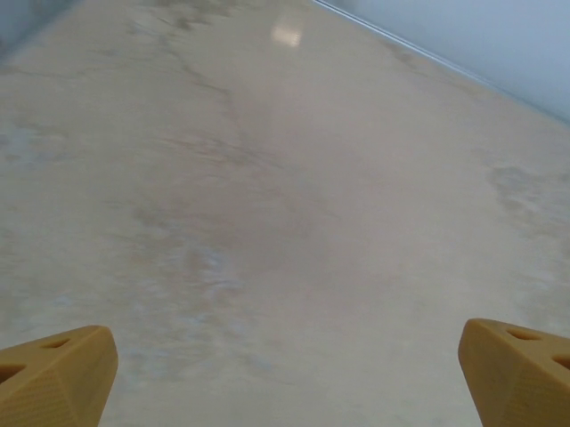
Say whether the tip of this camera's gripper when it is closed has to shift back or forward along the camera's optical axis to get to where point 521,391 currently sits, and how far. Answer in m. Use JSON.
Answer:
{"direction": "back", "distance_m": 0.023}

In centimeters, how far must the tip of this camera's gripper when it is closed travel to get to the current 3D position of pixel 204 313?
15.4

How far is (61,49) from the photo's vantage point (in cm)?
30.1

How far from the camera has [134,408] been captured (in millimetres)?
201

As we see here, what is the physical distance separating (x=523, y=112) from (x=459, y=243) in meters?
0.243

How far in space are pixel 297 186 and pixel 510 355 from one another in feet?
0.766

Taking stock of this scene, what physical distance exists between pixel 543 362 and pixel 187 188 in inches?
9.65

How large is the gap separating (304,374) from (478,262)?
0.631 ft

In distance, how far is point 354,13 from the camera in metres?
0.484

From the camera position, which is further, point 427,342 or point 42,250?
point 427,342

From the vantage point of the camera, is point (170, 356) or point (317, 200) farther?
point (317, 200)

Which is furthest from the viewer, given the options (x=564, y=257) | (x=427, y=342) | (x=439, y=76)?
(x=439, y=76)

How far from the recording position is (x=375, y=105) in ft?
1.218

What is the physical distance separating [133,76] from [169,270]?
0.603ft

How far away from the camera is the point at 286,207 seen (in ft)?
0.942

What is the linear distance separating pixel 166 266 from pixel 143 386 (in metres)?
0.075

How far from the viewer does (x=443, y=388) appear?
252 mm

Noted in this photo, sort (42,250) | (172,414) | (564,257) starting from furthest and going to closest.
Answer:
(564,257) → (42,250) → (172,414)

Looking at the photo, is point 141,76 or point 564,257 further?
point 564,257

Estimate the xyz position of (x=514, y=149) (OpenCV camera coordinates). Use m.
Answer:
(0.269, -0.071, 0.397)

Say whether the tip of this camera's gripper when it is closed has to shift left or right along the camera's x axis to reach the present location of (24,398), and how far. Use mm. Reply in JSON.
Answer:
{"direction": "left", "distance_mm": 48}

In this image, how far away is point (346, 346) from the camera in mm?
248

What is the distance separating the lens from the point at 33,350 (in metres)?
0.077

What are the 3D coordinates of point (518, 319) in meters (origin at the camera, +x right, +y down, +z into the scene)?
(0.204, 0.093, 0.295)

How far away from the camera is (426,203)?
1.074 feet

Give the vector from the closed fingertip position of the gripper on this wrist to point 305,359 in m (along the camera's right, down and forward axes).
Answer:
(0.016, 0.067, 0.143)

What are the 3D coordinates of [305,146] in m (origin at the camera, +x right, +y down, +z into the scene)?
(0.022, -0.060, 0.321)
